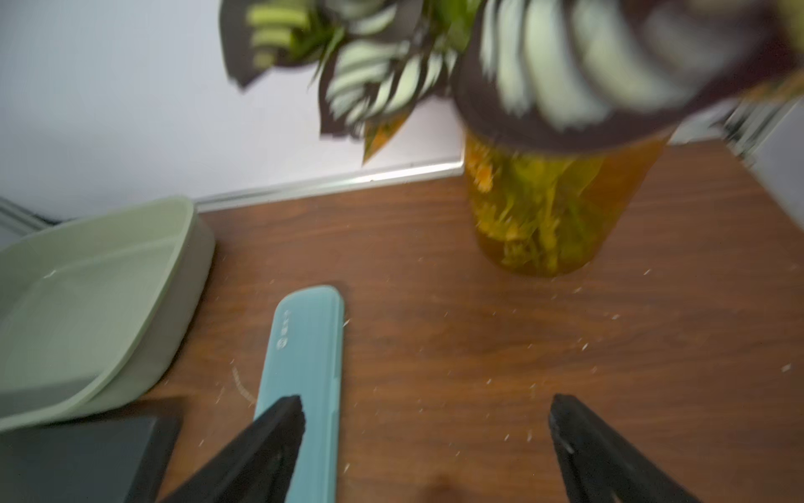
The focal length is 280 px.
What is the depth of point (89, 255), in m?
0.43
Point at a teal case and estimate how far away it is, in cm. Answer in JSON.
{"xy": [305, 343], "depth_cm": 27.8}
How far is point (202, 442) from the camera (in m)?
0.26
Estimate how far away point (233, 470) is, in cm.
6.7
